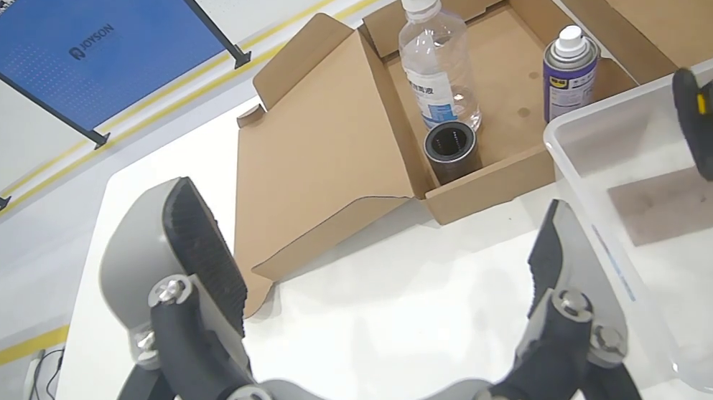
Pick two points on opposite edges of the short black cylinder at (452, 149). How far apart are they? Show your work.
Physical size ~ 4.9 cm
Opposite edges: (428, 161), (476, 138)
Size in the image = sqrt((476 - 428)**2 + (161 - 138)**2) = 53 px
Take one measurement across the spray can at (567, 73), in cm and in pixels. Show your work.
Physical size ~ 4.4 cm
Opposite edges: (543, 73), (596, 73)
Size in the image = 596 - 543 = 53 px
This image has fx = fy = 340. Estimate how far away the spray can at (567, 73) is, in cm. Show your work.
Distance from the camera = focal length * physical size / size in the image = 340 * 4.4 / 53 = 28.2 cm
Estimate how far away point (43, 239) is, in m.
2.513
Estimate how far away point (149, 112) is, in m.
2.776
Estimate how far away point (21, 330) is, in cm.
204.2
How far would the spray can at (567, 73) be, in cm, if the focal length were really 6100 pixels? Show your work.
Distance from the camera = focal length * physical size / size in the image = 6100 * 4.4 / 53 = 506.4 cm
